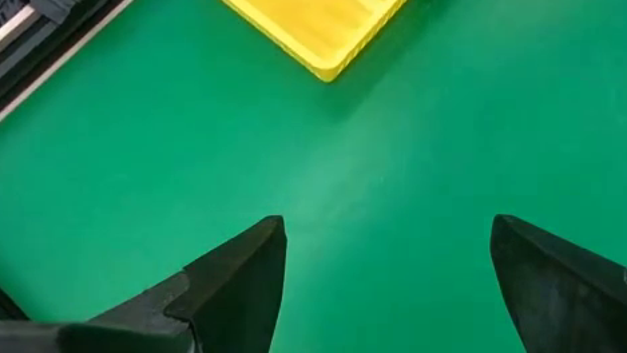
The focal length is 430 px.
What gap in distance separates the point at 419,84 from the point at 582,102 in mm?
100

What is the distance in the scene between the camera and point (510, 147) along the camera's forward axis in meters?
0.245

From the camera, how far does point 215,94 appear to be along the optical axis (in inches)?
10.34

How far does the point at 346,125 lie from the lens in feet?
0.834

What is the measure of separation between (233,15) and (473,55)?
0.498ft

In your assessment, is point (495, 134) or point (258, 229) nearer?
point (258, 229)

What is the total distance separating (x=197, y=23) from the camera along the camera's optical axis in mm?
272

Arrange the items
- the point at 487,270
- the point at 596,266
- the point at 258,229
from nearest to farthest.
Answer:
the point at 596,266 < the point at 258,229 < the point at 487,270

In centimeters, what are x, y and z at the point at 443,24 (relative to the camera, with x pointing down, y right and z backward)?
(-9.5, 8.1, -26.3)

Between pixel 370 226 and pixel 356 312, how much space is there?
0.153 ft

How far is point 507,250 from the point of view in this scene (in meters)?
0.094

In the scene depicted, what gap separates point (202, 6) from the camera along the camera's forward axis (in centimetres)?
27.4

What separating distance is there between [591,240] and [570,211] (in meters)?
0.019

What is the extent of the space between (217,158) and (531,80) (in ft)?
0.636

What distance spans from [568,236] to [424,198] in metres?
0.084

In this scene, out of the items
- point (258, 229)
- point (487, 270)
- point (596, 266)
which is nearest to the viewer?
point (596, 266)

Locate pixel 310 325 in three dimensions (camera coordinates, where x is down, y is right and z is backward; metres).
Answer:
(0.080, -0.001, -0.236)

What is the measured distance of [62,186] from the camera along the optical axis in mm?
258

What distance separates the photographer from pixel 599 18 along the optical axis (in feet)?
0.843

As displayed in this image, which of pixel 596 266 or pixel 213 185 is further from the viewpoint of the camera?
pixel 213 185

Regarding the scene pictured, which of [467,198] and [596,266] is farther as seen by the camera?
[467,198]

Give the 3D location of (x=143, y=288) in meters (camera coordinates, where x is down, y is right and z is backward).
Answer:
(0.060, -0.091, -0.243)

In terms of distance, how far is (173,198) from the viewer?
25.2cm
